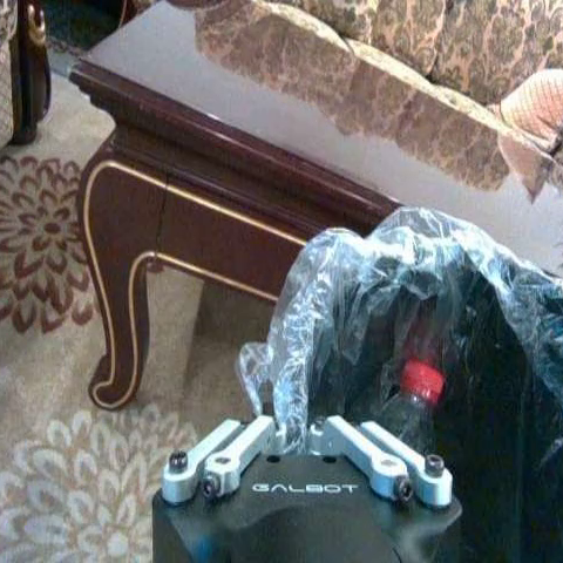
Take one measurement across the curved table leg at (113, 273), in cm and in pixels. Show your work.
Real size ~ 39.6 cm
Edge pixels: (99, 406), (125, 165)
Apparent size = sqrt((125 - 99)**2 + (406 - 165)**2) = 242 px
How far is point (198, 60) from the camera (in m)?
0.599
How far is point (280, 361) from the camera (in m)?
0.184
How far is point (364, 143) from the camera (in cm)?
64.0
